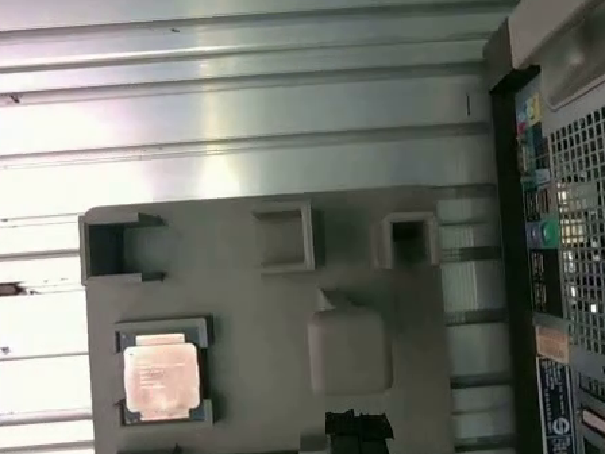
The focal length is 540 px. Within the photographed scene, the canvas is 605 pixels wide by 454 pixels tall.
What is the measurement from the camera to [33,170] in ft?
1.11

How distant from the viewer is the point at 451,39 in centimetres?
33.9

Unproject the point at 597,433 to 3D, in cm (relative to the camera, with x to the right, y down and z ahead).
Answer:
(15.8, 11.0, 27.5)

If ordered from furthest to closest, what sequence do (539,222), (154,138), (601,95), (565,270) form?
(154,138) → (539,222) → (565,270) → (601,95)

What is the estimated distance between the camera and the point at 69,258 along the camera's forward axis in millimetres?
337

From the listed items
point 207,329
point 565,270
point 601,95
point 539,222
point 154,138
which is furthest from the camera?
point 154,138

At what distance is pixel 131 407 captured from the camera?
0.31m

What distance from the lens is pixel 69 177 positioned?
33.8cm

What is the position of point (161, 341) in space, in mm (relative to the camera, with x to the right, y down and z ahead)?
(-82, 66, 313)

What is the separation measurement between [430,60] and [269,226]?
14.7cm

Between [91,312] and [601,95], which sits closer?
[601,95]

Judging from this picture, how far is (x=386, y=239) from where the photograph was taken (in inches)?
11.37

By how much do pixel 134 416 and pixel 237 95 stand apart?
20.3 cm

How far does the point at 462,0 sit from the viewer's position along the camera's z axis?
1.112ft

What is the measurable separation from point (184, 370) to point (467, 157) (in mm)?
216

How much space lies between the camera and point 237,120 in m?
0.34

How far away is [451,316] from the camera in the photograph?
0.33 metres

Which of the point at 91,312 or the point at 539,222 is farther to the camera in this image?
the point at 91,312

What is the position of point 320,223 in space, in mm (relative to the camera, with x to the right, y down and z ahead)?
(11, -2, 329)

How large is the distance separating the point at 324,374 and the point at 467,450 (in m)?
0.19

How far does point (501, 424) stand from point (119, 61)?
0.33m

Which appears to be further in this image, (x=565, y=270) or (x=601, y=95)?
(x=565, y=270)

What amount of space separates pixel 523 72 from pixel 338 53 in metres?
0.11
